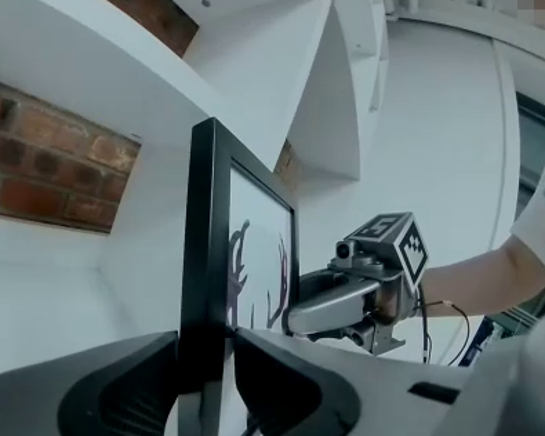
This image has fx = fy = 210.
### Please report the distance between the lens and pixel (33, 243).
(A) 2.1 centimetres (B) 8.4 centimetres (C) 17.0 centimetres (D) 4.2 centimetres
(C) 17.0 centimetres

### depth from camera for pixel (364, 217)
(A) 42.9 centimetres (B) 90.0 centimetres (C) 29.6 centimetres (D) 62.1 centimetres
(B) 90.0 centimetres

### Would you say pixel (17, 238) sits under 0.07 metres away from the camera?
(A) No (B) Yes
(A) No

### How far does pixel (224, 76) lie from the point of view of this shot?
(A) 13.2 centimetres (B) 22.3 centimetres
(B) 22.3 centimetres

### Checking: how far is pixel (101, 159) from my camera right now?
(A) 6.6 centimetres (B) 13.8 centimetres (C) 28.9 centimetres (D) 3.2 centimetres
(C) 28.9 centimetres

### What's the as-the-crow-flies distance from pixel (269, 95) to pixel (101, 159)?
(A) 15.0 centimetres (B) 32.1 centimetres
(B) 32.1 centimetres

